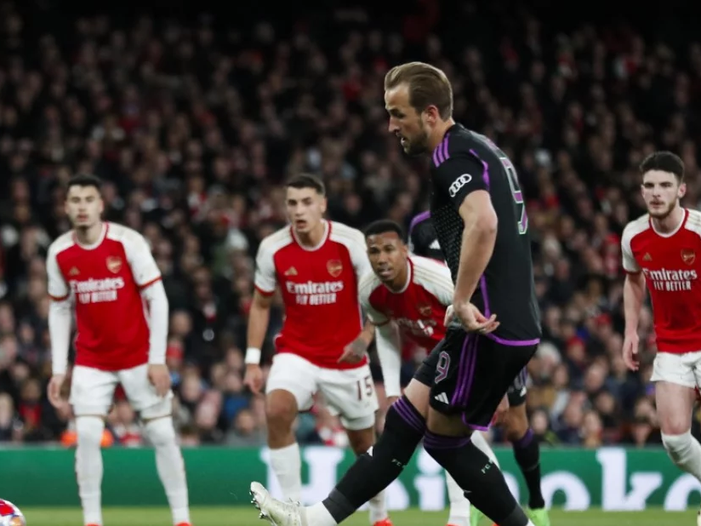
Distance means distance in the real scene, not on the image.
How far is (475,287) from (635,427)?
18044 millimetres

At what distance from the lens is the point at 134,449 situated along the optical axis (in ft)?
88.0

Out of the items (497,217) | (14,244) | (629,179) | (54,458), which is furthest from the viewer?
(629,179)

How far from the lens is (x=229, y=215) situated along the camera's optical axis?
118 feet

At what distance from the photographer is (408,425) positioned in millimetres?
14050

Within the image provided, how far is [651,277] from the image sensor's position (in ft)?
61.5

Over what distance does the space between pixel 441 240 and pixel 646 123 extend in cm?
3158

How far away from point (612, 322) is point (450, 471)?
74.4 ft

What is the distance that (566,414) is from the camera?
102 ft

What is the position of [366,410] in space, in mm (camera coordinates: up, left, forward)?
(-985, -105, 19924)

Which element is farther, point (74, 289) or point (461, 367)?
point (74, 289)

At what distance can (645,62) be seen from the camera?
1861 inches

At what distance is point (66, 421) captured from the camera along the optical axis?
95.4ft

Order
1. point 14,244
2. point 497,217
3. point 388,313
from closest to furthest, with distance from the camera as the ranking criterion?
1. point 497,217
2. point 388,313
3. point 14,244

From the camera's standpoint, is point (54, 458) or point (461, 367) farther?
point (54, 458)

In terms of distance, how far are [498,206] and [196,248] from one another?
21407 millimetres

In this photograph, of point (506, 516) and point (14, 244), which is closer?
point (506, 516)

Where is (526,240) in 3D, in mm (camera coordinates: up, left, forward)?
(103, -801, 13633)

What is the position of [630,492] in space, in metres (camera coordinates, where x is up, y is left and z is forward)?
(-2.12, -2.59, 27.60)

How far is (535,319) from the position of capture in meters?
13.5

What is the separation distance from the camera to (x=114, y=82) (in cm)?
4019

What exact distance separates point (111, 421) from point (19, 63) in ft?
34.9

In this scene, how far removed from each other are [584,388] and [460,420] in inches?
740
